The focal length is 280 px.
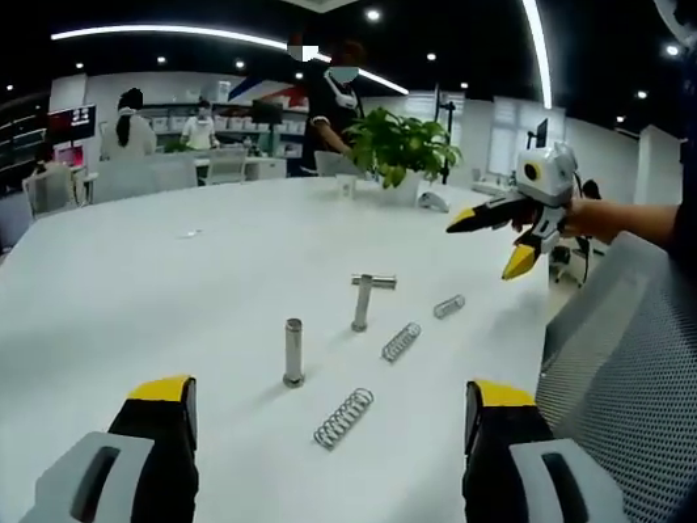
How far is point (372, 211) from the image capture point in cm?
78.2

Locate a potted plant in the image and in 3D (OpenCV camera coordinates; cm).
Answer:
(402,146), at (16.5, -34.5, 77.2)

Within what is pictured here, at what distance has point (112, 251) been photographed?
0.363 meters

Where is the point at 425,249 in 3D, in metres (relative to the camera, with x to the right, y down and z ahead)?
(0.149, -0.022, 0.526)

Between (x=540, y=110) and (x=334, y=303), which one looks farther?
(x=540, y=110)

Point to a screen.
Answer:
(71, 125)

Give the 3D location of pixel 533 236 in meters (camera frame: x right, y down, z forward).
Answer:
(0.215, -0.027, 0.268)

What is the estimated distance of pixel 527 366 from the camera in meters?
0.228

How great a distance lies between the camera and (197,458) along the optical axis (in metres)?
0.120

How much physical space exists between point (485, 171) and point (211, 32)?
480.1 centimetres

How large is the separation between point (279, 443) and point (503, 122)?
16.961ft

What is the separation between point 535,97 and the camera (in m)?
3.263

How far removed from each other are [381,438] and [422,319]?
16.4cm

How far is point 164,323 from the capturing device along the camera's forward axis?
0.234 meters

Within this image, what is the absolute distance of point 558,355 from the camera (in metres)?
0.252

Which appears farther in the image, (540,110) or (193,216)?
(540,110)

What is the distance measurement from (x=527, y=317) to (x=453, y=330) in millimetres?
130

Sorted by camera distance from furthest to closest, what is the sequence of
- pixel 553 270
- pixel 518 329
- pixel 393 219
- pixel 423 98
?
pixel 423 98
pixel 553 270
pixel 393 219
pixel 518 329

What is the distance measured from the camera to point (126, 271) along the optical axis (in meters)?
0.310
